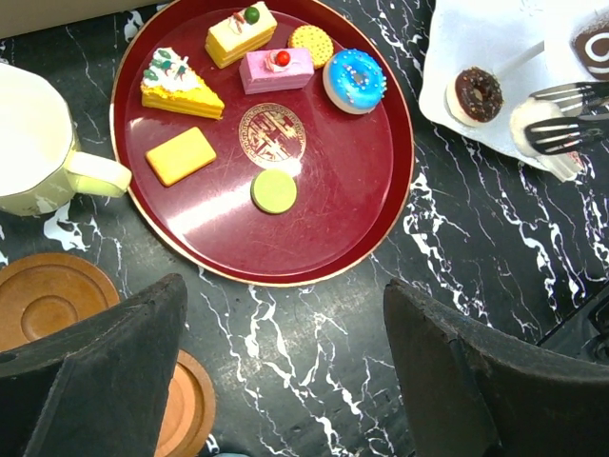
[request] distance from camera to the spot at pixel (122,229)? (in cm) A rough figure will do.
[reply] Looks like 36cm.
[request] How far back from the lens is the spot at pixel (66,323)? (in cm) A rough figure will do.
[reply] 33cm or so.
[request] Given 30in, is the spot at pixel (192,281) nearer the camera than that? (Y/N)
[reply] Y
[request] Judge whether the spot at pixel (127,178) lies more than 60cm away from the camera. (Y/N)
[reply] N
